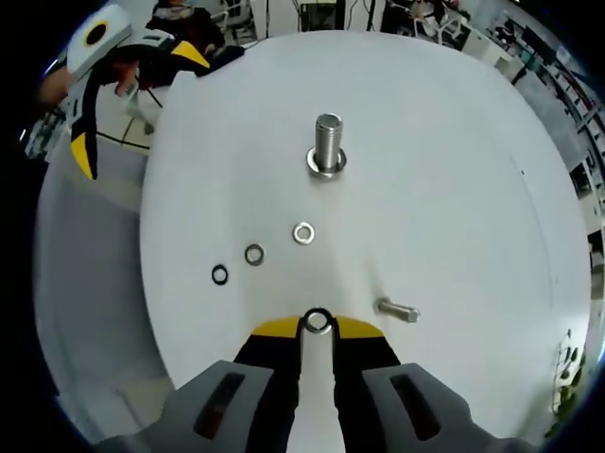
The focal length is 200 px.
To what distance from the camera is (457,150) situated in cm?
19.4

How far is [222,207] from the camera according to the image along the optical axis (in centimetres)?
18.2

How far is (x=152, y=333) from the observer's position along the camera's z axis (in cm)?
15.0

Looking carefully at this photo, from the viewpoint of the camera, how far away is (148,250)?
17.4 centimetres

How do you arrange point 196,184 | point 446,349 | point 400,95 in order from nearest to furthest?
point 446,349
point 196,184
point 400,95

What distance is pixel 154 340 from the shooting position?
0.148m

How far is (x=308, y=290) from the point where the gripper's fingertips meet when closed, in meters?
0.038

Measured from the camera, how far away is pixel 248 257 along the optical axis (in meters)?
0.169

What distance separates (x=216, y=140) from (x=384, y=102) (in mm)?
222

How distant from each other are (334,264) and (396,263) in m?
0.056

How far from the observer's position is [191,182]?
19.2 cm

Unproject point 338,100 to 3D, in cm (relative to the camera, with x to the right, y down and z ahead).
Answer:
(3.8, -16.7, 21.5)

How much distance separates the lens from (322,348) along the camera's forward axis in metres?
0.147

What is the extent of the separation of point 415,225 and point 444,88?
12.03 inches

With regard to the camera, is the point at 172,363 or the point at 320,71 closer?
the point at 172,363

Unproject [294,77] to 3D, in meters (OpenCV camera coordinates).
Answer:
(-0.022, -0.228, 0.233)

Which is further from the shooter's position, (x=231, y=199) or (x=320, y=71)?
(x=320, y=71)

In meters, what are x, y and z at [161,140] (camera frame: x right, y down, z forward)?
(-0.221, -0.137, 0.216)

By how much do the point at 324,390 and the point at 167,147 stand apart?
340mm

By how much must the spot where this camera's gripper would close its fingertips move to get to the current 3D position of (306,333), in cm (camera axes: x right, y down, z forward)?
(-0.6, 2.3, 2.6)

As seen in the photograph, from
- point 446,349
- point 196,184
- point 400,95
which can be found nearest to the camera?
point 446,349

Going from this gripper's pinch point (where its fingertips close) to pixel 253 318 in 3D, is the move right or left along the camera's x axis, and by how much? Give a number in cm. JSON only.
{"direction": "left", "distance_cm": 5.1}

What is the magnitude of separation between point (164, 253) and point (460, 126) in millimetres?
423

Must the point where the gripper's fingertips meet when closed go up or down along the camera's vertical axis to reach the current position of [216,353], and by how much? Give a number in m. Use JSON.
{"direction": "down", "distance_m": 0.052}

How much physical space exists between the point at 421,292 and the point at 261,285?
5.59 inches

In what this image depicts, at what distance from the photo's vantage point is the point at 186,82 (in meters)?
0.258

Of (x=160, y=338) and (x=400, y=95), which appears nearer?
(x=160, y=338)
